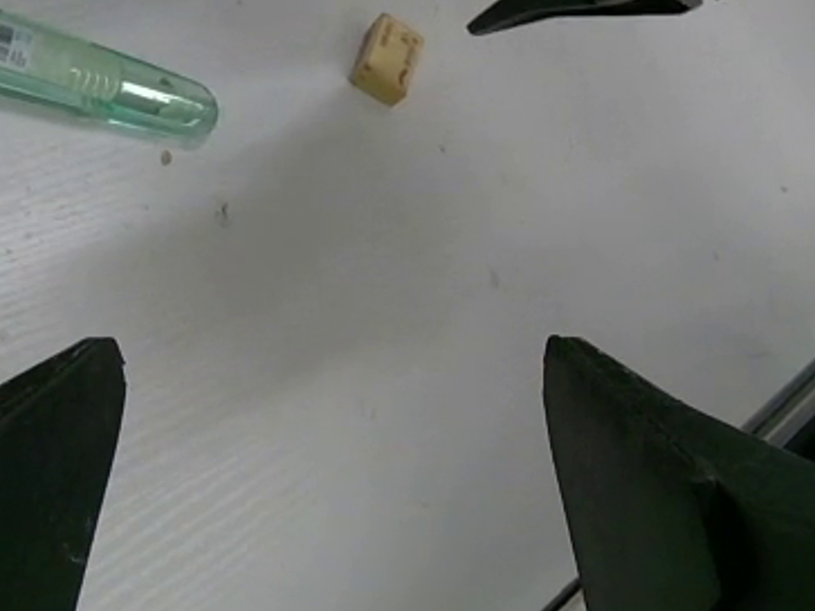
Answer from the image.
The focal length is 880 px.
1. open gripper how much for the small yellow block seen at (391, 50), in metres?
0.024 metres.
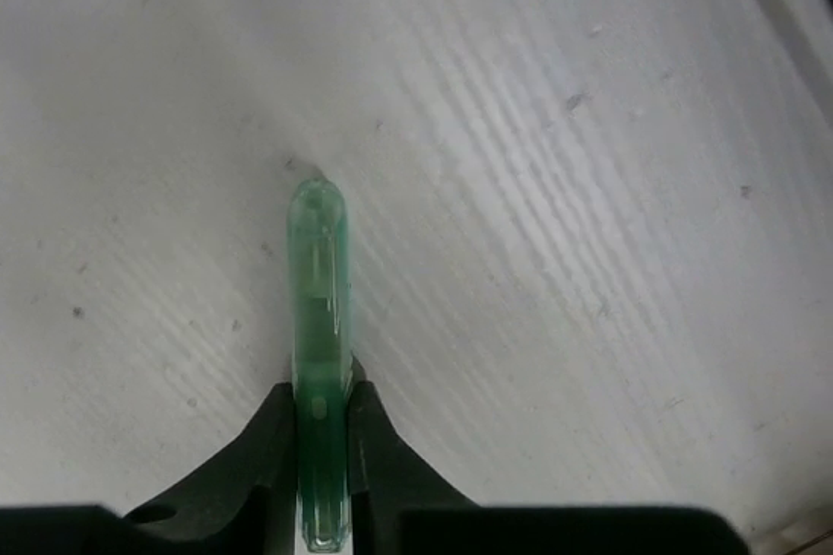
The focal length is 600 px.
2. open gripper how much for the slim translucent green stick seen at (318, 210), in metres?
0.013 metres.
